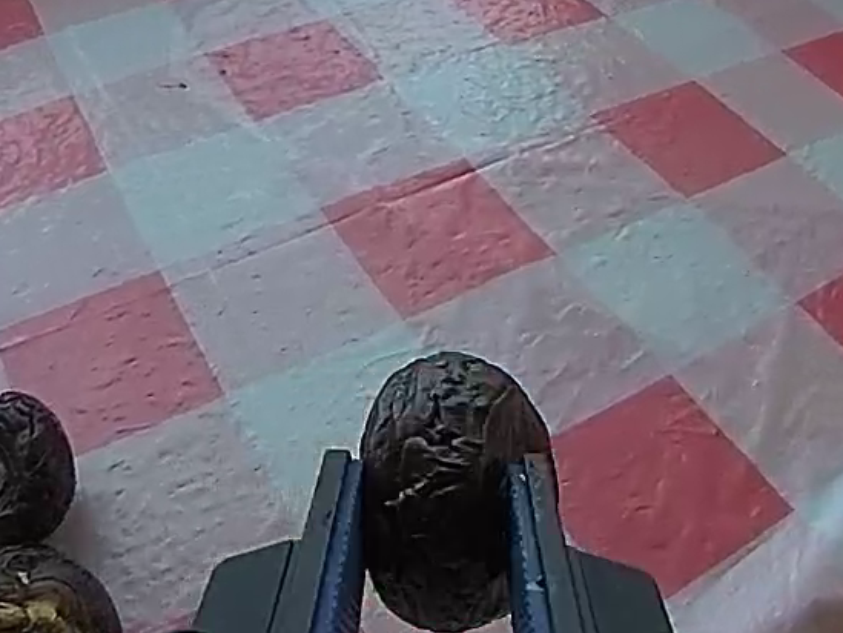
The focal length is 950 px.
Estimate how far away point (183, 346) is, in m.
0.267
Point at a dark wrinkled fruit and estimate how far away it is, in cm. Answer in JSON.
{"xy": [449, 486], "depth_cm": 11.5}
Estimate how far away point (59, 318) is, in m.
0.272
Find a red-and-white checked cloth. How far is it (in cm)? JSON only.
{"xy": [281, 91], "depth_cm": 36.0}
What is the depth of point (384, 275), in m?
0.292
